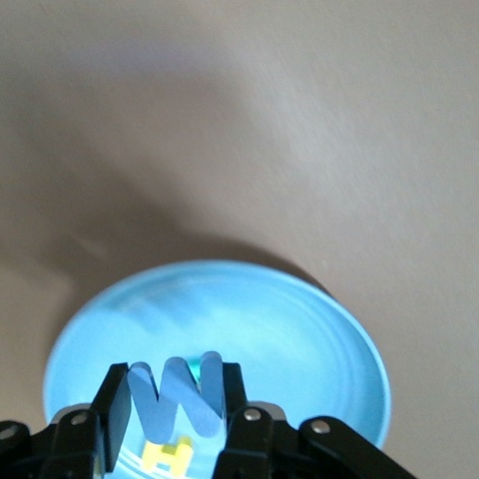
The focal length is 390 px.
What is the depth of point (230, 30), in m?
0.176
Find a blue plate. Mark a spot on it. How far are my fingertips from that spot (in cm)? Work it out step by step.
Where the fingertips would meet: at (175, 381), depth ≈ 16.4 cm
Blue plate: at (310, 361), depth ≈ 22.9 cm
Ahead = object depth - fingertip depth = 22.9 - 16.4 = 6.5 cm
Right of the fingertips ≈ 7.6 cm
Down from the fingertips ≈ 1.2 cm
Straight-line distance = √(ahead² + right² + down²) = √(6.5² + 7.6² + 1.2²) = 10.1 cm
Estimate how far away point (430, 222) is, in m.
0.202
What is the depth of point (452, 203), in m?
0.199
